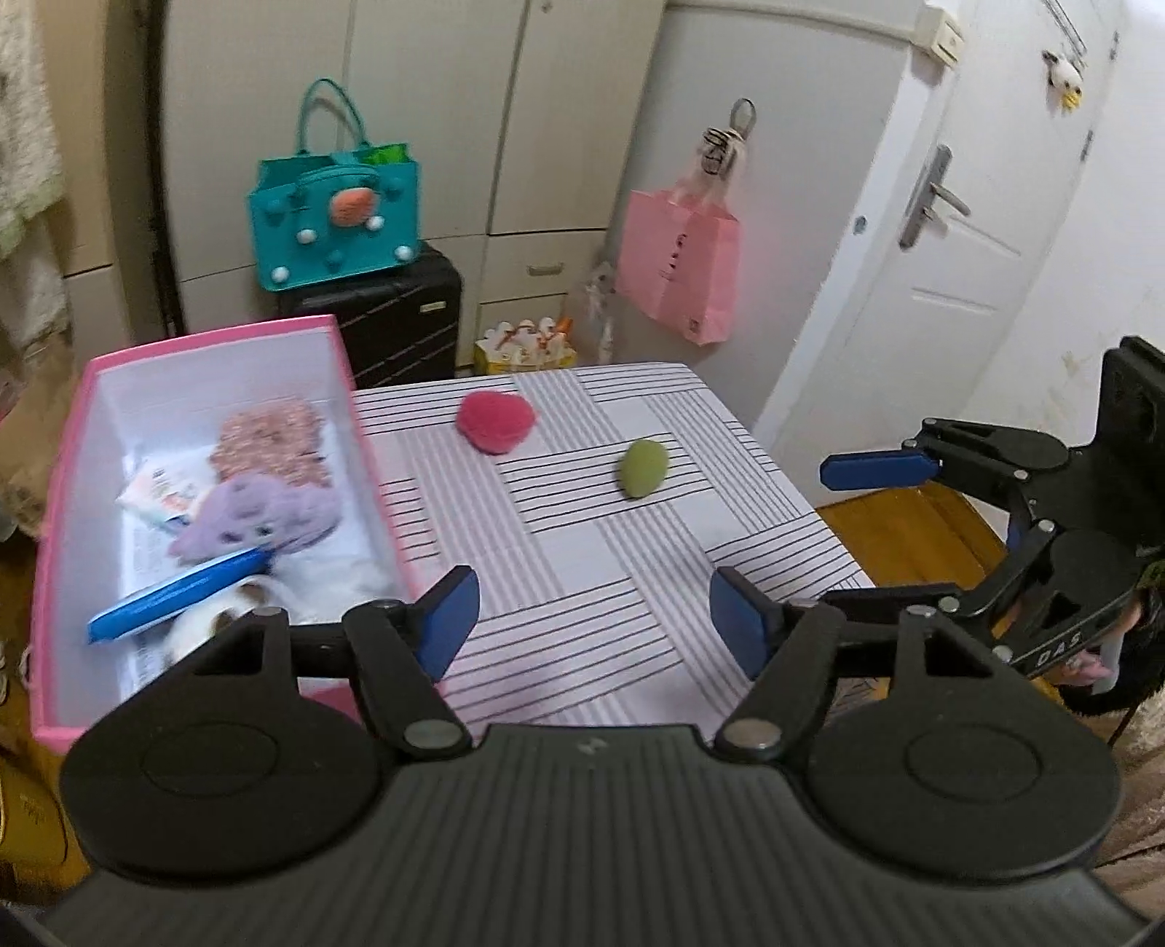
Query: If they were matching objects, which would take up fewer pixels in this wrist-camera shot, the purple plush or the red pompom?
1. the purple plush
2. the red pompom
Result: 2
Query: Which way should a virtual pan shift the view, left or right, so that the pink box at (155,399) drifts toward the centre?
1. left
2. right
Result: 1
Query: To shift a digital zoom from framing the red pompom to framing the purple plush, which horizontal direction must the view pan in the image, left or right?
1. left
2. right
Result: 1
Query: Tallying items from right to left across the image, does the purple plush get tallied before the red pompom?
1. yes
2. no
Result: 2
Query: Moving straight at a fixed speed, which of the purple plush or the green ball would take the camera fewer seconds to touch?
1. the purple plush
2. the green ball
Result: 1
